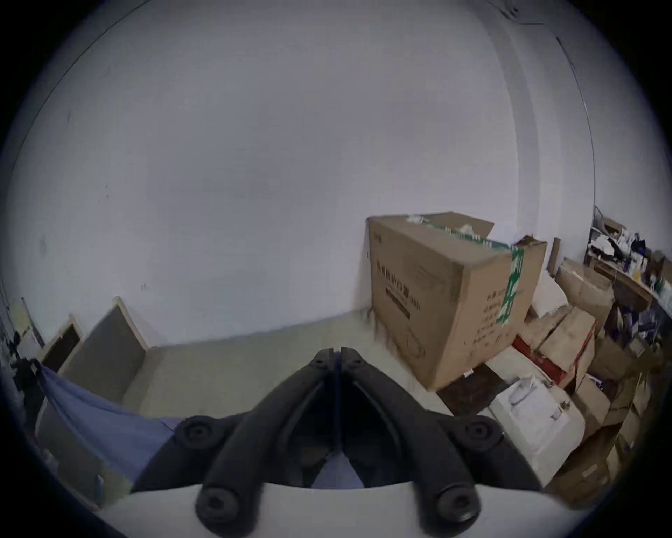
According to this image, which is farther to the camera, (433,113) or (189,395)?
(433,113)

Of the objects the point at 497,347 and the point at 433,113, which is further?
the point at 433,113

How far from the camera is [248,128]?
63.6 cm

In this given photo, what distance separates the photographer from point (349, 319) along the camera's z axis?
3.409 feet

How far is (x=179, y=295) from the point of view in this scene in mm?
808

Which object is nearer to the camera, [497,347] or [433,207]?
[497,347]

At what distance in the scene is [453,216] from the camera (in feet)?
3.122

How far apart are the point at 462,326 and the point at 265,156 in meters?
0.929

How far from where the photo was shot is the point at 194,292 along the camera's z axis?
829 millimetres

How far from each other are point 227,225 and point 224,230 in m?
0.029

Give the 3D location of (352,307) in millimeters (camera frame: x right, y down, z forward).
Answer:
(93, 213, 1090)

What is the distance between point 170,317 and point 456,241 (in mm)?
1363

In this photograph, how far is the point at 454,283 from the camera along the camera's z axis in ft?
1.371

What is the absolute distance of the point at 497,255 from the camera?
1.387 ft

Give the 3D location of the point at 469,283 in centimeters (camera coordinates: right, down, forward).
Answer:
(32.6, 3.5, 41.7)

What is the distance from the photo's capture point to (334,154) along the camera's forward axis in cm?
76.4

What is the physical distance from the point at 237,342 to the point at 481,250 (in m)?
1.133

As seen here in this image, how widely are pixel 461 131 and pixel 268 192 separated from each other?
3.622 ft

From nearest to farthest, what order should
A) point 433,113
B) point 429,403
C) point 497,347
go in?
1. point 429,403
2. point 497,347
3. point 433,113

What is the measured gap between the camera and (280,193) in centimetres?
78.3

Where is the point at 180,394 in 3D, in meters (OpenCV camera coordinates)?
(-0.698, 0.559, 0.591)

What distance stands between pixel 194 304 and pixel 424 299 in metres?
1.036

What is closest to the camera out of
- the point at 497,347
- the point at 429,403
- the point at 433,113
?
the point at 429,403
